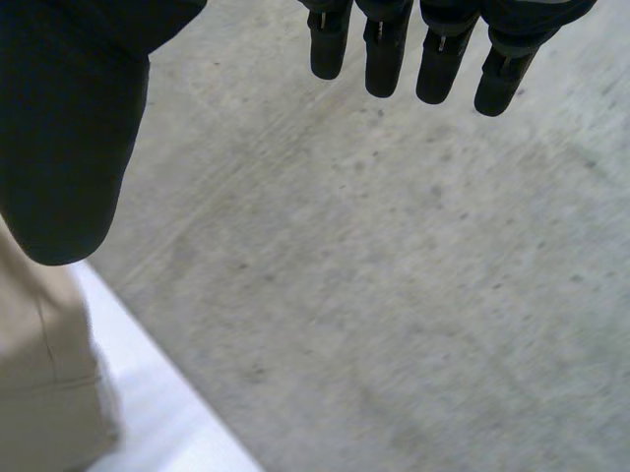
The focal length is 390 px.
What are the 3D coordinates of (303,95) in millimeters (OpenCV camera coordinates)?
(-11, -187, 529)

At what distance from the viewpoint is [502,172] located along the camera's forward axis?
0.496m

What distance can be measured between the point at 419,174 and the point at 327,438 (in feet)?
1.157

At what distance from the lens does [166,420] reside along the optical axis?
402 millimetres

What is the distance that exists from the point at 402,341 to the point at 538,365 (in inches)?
6.54

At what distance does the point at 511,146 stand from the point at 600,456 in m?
0.387

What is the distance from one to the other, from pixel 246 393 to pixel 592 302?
0.443 metres

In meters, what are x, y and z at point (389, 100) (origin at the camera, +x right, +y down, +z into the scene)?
(0.104, -0.178, 0.520)

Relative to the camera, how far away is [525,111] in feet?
1.650

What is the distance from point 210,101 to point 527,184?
43.6cm

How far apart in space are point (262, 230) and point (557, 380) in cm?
40.7

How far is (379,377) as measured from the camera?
0.480 m

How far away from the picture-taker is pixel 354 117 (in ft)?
1.705

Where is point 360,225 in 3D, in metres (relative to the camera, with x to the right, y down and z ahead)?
(0.063, -0.009, 0.503)

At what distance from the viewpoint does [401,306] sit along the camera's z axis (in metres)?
0.488

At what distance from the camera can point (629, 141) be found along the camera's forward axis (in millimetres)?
488

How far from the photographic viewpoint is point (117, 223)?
530 millimetres

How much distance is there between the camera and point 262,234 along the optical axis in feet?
1.679
